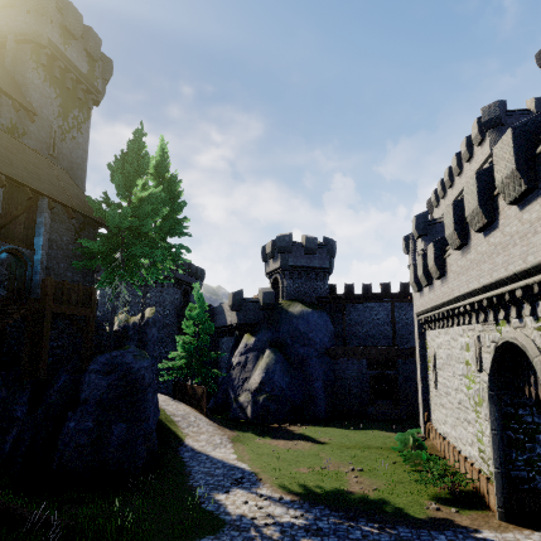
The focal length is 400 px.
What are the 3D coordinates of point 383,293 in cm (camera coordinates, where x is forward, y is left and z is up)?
(4415, -1262, -256)

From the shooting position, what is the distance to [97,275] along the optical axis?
176 ft

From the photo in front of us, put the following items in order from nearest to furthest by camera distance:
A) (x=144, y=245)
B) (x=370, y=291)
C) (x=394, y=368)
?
(x=144, y=245) → (x=394, y=368) → (x=370, y=291)

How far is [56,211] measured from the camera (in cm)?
2233

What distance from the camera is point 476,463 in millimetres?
17406

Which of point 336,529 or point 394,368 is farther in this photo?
point 394,368

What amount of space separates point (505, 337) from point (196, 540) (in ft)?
39.9

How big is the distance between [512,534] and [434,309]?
11.7 metres

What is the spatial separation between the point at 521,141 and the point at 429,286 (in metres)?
14.1

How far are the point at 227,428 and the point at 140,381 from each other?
35.5 feet

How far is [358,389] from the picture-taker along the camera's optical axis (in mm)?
35304

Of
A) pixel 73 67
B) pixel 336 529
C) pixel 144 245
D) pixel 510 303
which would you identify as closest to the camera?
pixel 510 303

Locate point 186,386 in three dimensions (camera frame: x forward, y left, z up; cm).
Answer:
(3420, 707, -982)

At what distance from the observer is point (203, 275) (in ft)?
203

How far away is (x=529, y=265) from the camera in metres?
10.7

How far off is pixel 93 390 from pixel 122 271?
591 cm

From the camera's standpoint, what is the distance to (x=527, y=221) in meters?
10.9

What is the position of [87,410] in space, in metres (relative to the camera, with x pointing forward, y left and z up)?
(18.68, 8.31, -6.41)

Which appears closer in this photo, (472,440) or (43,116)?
(472,440)

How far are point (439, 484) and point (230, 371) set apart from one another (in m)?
23.8

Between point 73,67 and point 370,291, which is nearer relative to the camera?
point 73,67

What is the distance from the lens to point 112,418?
19.3 metres

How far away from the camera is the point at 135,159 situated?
2394cm
